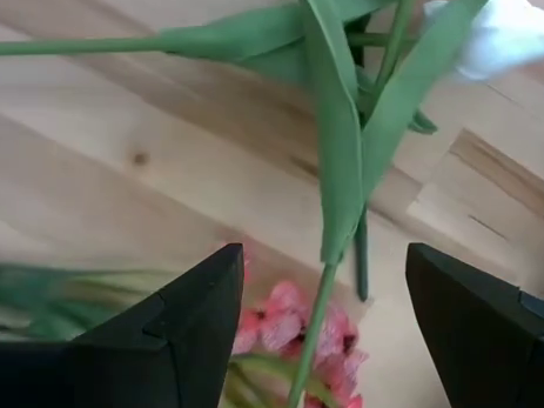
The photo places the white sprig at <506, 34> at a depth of 12 cm.
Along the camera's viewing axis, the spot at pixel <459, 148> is 16 cm out.
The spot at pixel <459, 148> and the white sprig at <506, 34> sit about 5 cm from each other.
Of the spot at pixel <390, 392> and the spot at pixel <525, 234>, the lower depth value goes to the spot at pixel <525, 234>.
